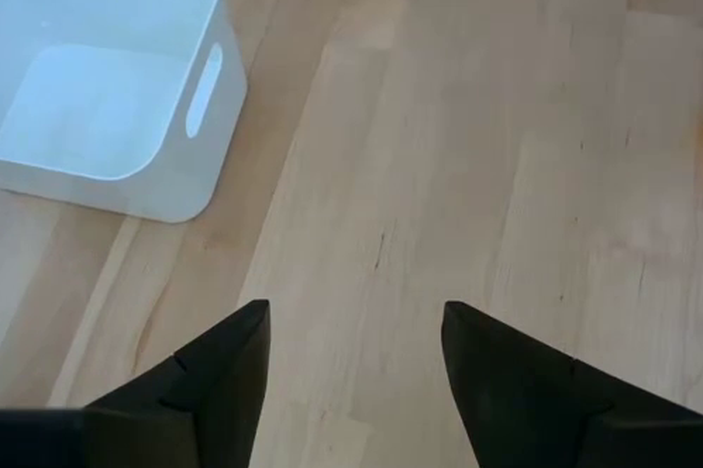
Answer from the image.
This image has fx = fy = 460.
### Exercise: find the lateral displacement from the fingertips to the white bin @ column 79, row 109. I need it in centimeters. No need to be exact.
Left 18 cm.

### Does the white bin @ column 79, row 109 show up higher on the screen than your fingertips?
Yes.

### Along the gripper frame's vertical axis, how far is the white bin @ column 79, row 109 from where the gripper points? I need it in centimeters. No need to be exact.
Up 4 cm.

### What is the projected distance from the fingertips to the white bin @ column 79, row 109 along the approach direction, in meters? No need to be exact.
Approximately 0.25 m.

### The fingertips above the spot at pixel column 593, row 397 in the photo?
Yes.

